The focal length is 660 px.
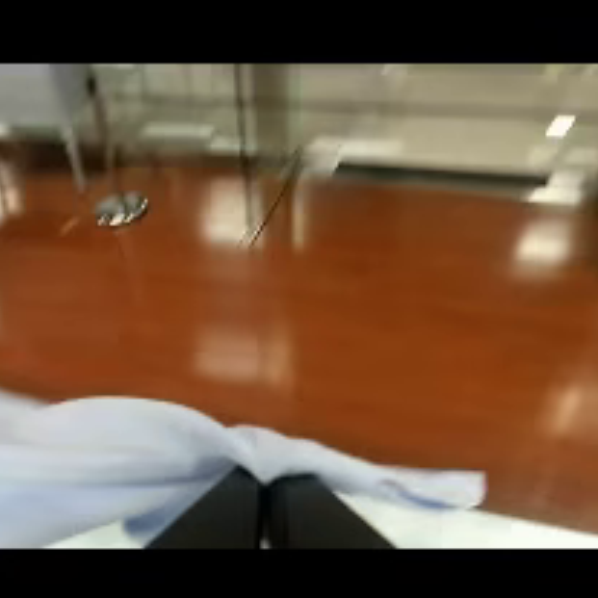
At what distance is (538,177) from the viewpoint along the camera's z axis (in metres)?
1.097

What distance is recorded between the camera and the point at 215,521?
138 millimetres

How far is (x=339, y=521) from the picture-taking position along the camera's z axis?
14.1 cm

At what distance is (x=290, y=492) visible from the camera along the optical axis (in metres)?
0.158

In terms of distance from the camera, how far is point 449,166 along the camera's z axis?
3.697ft
